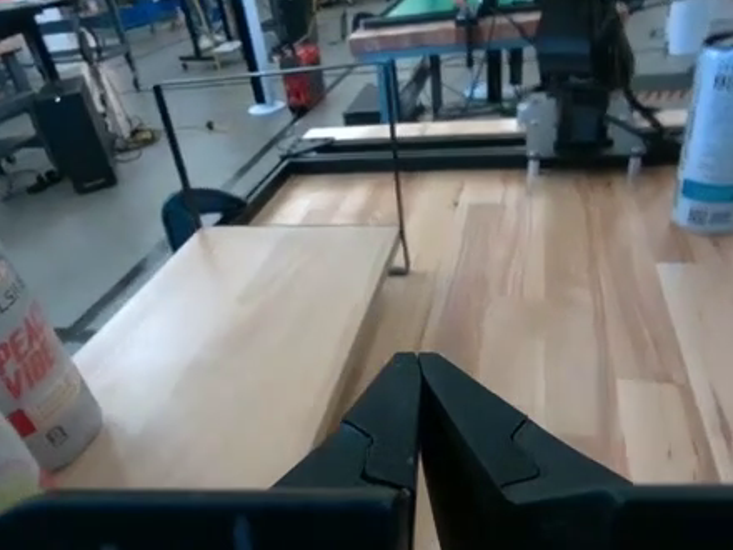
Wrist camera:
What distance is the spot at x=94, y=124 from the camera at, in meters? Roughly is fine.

About 3.26m from the camera.

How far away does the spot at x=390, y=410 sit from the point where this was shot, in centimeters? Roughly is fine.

It's 8cm away.

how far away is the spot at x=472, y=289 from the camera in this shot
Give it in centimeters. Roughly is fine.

45cm.

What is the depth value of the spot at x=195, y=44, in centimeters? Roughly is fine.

Somewhere near 512cm.

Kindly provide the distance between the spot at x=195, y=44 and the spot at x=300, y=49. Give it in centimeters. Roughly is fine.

It's about 174cm.

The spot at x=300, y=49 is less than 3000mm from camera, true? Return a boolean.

false

